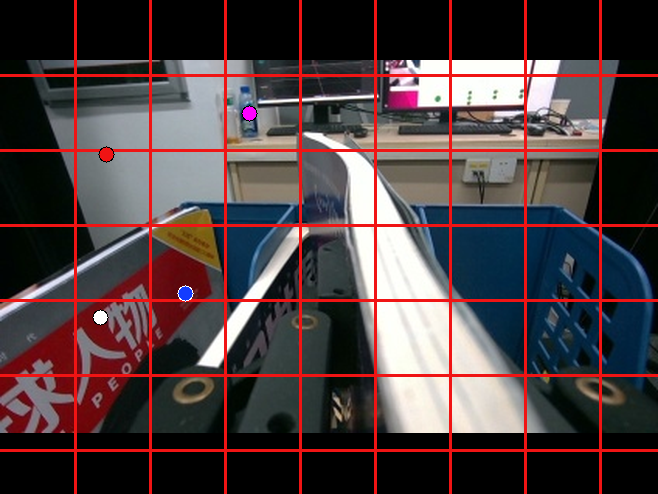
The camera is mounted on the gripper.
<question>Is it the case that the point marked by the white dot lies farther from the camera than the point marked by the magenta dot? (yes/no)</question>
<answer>no</answer>
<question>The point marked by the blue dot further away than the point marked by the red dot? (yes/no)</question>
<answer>no</answer>
